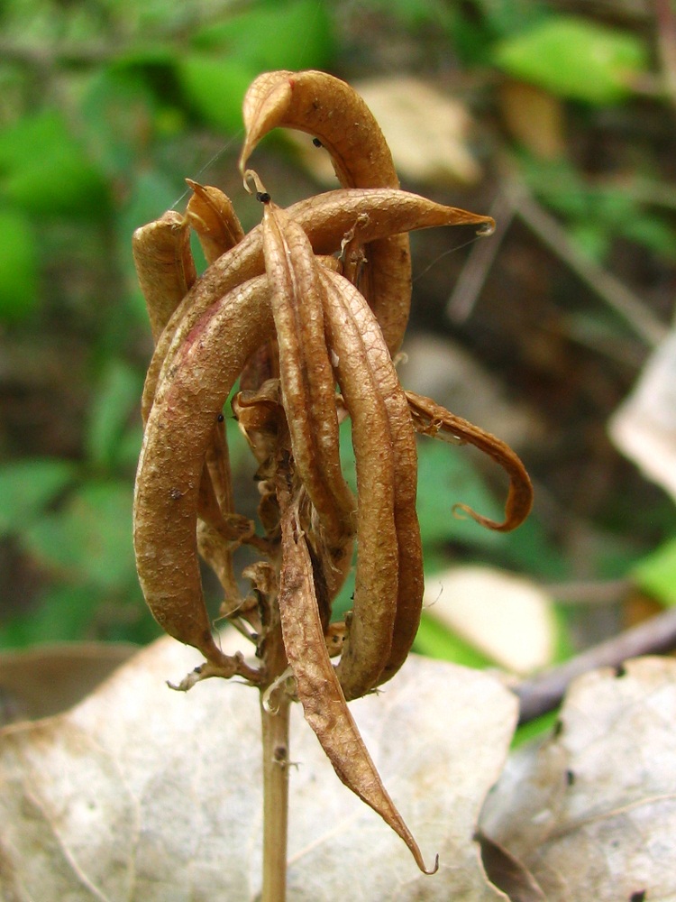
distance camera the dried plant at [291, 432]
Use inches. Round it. 4 in, roughly.
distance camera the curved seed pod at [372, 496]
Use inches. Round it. 4 in, roughly.
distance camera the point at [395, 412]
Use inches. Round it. 4 in, roughly.
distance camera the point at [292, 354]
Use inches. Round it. 4 in, roughly.
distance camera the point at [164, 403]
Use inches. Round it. 4 in, roughly.
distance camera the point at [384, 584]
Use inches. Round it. 4 in, roughly.
